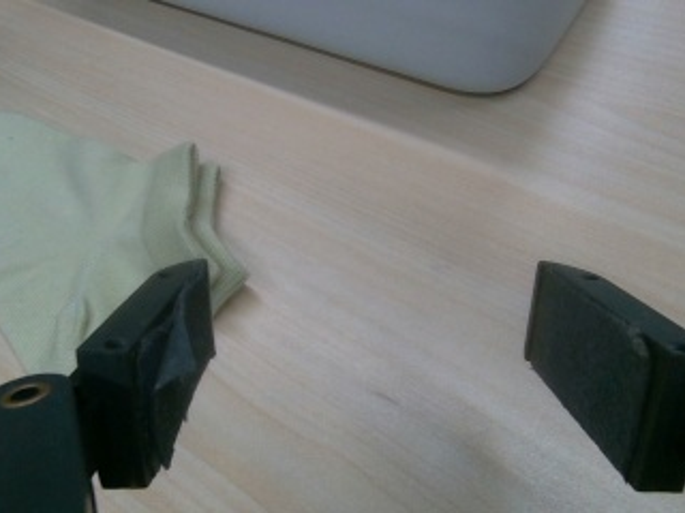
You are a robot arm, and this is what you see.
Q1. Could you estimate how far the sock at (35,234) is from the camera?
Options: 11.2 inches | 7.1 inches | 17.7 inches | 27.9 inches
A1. 7.1 inches

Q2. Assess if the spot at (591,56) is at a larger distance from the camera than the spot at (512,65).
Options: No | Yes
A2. Yes

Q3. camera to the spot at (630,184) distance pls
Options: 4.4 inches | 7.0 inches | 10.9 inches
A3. 7.0 inches

